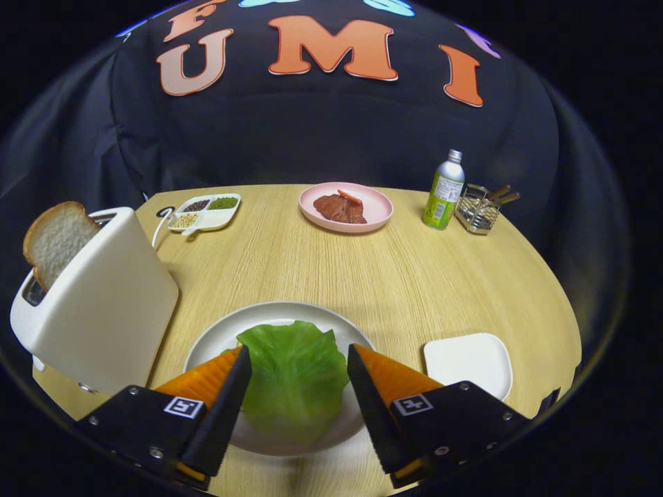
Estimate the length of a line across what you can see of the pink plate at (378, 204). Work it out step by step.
Actual size ≈ 21.1 cm
Opposite edges: (299, 204), (393, 211)
Size in the image = √((393 - 299)² + (211 - 204)²) = 94 px
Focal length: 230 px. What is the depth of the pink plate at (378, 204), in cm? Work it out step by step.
Depth = focal length × actual size / size in the image = 230 × 21.1 / 94 = 51.6 cm
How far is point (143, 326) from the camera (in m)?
0.20
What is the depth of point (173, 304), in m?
0.27
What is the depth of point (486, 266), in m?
0.34
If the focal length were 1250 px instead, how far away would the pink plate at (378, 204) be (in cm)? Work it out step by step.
Depth = focal length × actual size / size in the image = 1250 × 21.1 / 94 = 280.6 cm
